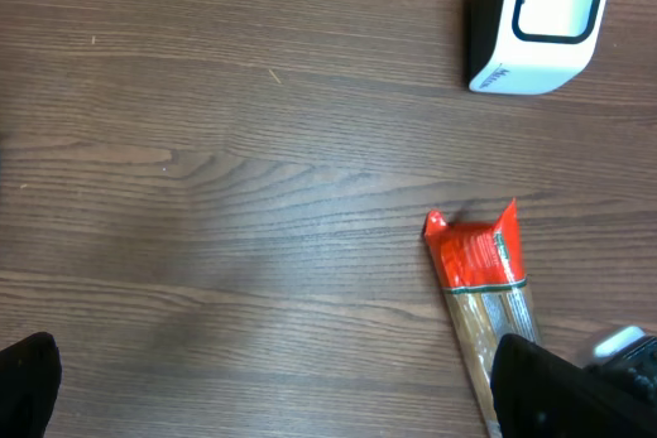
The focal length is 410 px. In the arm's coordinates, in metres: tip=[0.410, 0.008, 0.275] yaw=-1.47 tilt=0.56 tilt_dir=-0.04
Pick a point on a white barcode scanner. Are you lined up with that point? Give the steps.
White barcode scanner: pixel (535, 20)
Spot straight below the gripper: (242, 279)
Offset right in the image ≈ 0.242 m
Offset up in the image ≈ 0.224 m
Image right, in the arm's axes = (cos(yaw), sin(yaw)) = (cos(-1.47), sin(-1.47)) = (0.101, -0.995)
Image up, in the arm's axes = (-sin(yaw), cos(yaw)) = (0.995, 0.101)
Move = offset right × image right + offset up × image up = 0.242 × (0.101, -0.995) + 0.224 × (0.995, 0.101) = (0.247, -0.218) m
New position = tip + move = (0.410, 0.008) + (0.247, -0.218) = (0.657, -0.210) m
Length of the move = √(0.247² + (-0.218)²) = 0.329 m
Lined up (within 0.02 m)? 0.329 ≥ 0.02, so no
